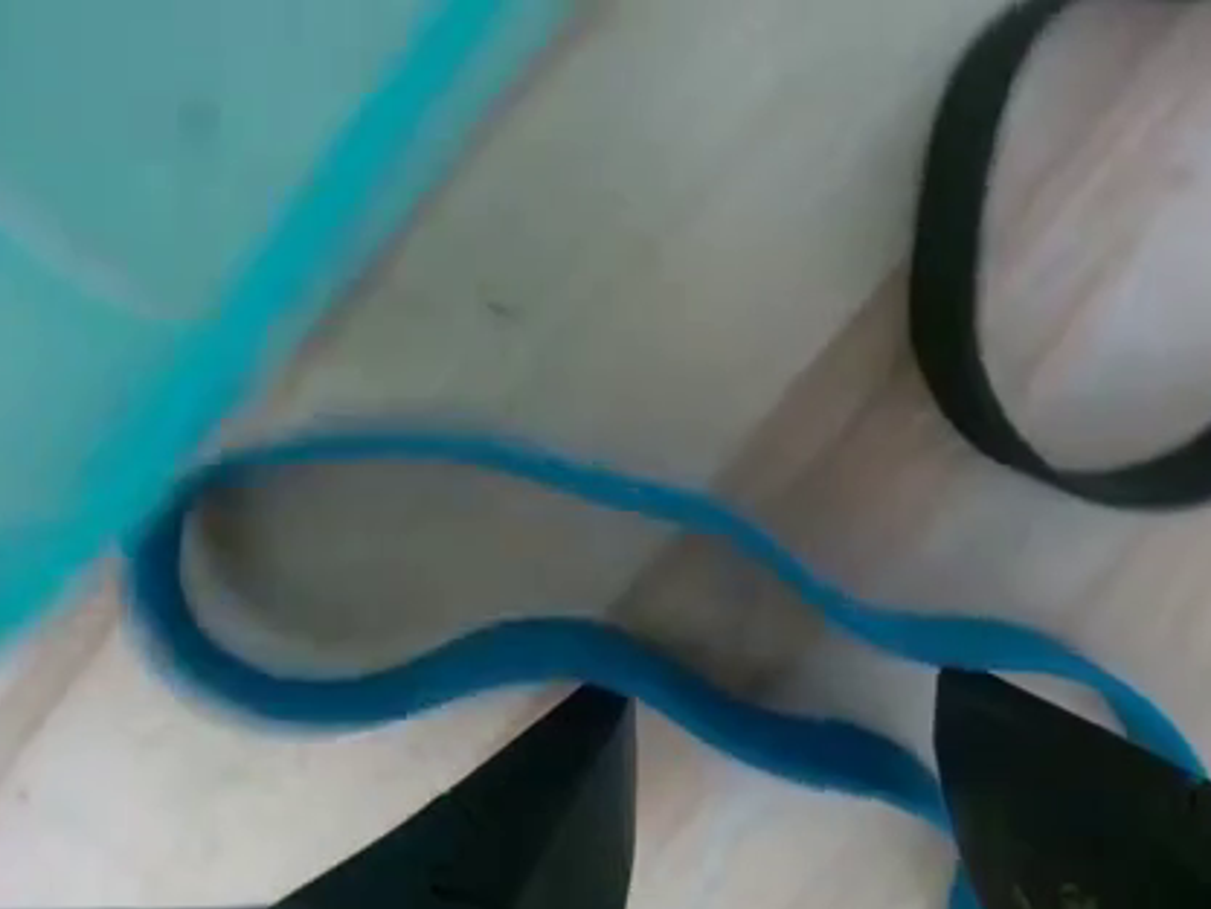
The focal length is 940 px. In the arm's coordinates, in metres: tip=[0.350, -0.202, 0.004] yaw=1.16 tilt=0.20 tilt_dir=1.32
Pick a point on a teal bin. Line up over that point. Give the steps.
Teal bin: pixel (88, 184)
Going straight down, the gripper lands at: (762, 666)
Error right in the picture ≈ -0.068 m
Error up in the picture ≈ 0.056 m
Picture right, in the arm's axes = (cos(yaw), sin(yaw)) = (cos(1.16), sin(1.16)) = (0.399, 0.917)
Picture up, in the arm's axes = (-sin(yaw), cos(yaw)) = (-0.917, 0.399)
Move = error right · picture right + error up · picture up = -0.068 · (0.399, 0.917) + 0.056 · (-0.917, 0.399) = (-0.078, -0.040) m
Target = tip + move = (0.350, -0.202) + (-0.078, -0.040) = (0.272, -0.242) m
Length of the move = √((-0.078)² + (-0.040)²) = 0.088 m
Lined up before moving (within 0.02 m)? 0.088 ≥ 0.02, so no
